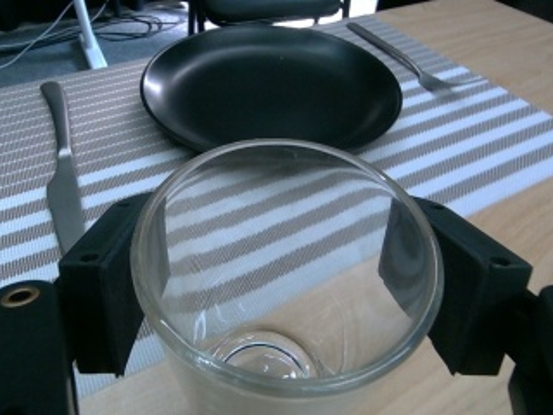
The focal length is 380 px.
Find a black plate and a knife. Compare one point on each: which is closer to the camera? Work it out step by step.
Black plate: at (246, 82), depth ≈ 34.2 cm
Knife: at (63, 189), depth ≈ 25.4 cm
Depths: 25.4 < 34.2
Closer: knife
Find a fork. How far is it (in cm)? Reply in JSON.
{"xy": [432, 83], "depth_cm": 36.1}
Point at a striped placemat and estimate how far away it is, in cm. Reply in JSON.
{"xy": [470, 147], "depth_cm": 29.9}
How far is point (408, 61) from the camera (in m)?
0.385
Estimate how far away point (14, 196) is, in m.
0.254
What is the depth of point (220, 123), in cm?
30.2
